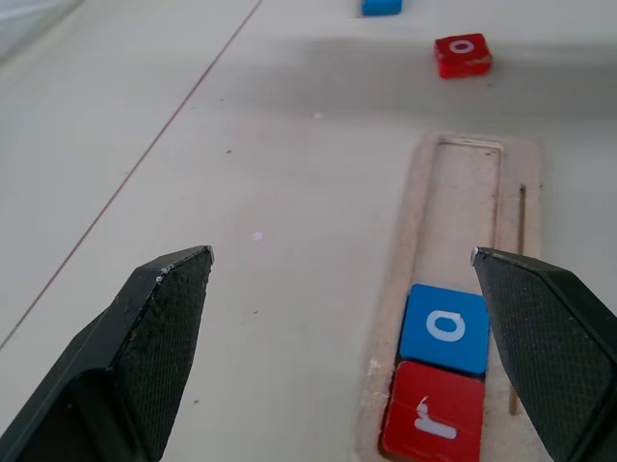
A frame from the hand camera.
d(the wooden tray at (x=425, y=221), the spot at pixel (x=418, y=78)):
4.5 in.
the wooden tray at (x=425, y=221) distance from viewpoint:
7.2 in.
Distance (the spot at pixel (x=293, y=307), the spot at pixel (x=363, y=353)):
1.4 in.
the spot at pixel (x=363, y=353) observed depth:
6.1 in.
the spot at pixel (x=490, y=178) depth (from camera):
7.5 in.
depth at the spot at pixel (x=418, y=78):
9.6 in.
